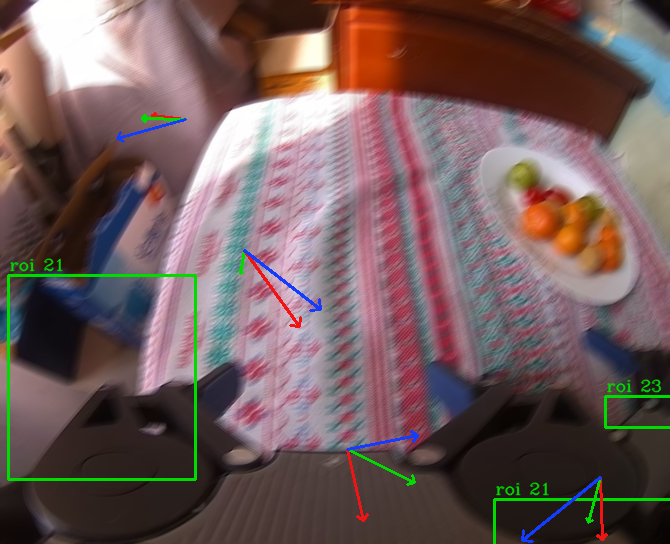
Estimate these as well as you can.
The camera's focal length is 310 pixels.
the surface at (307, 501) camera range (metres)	0.047
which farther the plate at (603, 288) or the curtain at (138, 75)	curtain
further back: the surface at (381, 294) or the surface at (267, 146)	surface at (267, 146)
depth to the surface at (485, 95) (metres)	0.328
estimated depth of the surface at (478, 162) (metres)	0.283
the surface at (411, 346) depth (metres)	0.198
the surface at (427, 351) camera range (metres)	0.195
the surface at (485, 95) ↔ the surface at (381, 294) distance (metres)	0.335
